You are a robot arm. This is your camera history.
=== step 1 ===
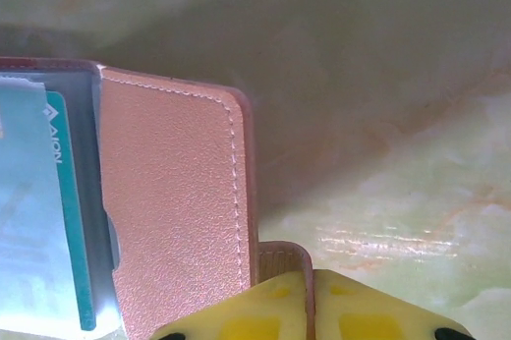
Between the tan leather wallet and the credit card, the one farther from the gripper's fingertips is the credit card.
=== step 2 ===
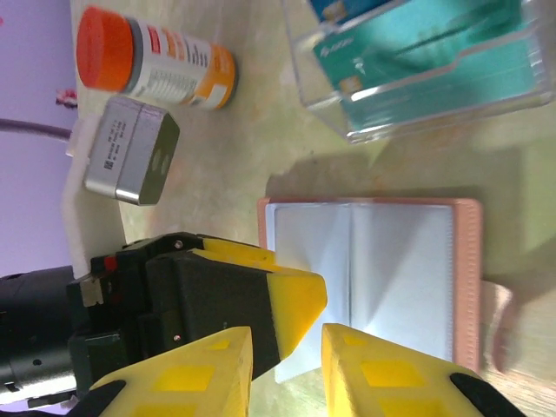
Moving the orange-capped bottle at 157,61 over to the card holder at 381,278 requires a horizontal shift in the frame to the right.
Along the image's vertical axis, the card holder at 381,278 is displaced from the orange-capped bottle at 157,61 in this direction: down.
